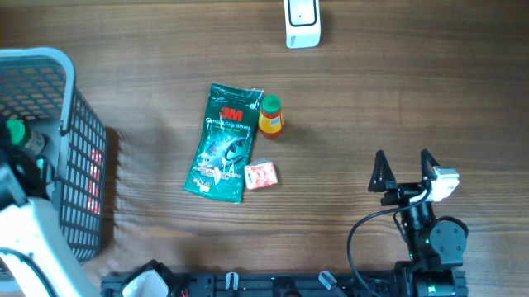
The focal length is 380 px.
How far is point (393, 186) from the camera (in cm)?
66.7
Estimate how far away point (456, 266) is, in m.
0.573
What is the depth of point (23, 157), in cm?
44.9
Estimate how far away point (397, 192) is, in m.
0.669
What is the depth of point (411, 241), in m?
0.667
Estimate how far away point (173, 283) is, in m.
0.722
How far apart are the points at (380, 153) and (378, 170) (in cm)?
3.4
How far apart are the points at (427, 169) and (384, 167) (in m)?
0.120
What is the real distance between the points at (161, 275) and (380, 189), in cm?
43.1
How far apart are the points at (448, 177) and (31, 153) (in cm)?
67.7
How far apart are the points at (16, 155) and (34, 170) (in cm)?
5.0
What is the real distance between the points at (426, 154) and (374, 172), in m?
0.112
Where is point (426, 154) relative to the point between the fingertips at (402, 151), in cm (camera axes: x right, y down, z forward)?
4.9, 0.6, 0.0
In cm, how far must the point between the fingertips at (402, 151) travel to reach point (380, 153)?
5.3
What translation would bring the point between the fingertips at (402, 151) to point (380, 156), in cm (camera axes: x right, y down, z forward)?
-4.9, 0.9, -2.4
